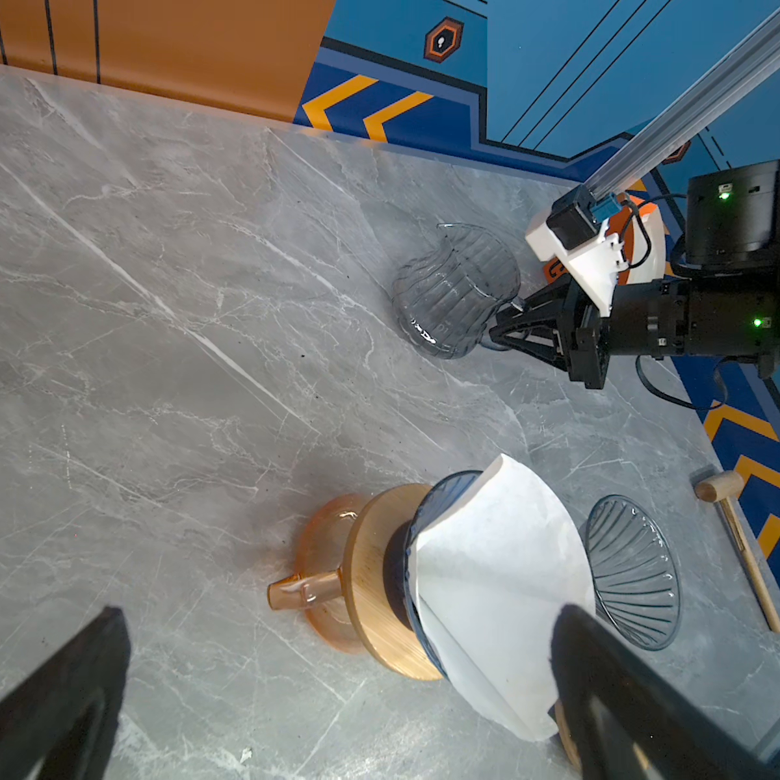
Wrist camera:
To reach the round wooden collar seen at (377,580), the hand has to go right.
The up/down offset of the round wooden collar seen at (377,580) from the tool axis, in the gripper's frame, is 11.2 centimeters down.
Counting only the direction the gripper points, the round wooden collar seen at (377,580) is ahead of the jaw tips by 10.8 centimeters.
